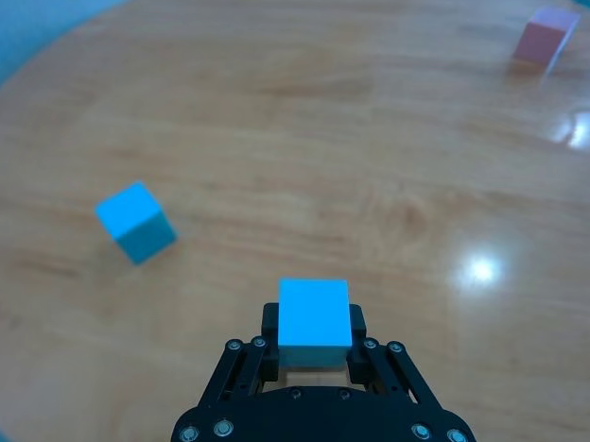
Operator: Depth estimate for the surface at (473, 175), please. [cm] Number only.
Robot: 25.0
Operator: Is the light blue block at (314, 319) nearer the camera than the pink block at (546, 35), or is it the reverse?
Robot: light blue block
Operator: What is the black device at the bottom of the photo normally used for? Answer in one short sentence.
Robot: It is used to grip and pick up objects.
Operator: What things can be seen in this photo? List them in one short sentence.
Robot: There are two blue blocks, a pink block, a wooden table and a black gripper.
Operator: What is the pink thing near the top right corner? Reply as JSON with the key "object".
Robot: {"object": "block"}
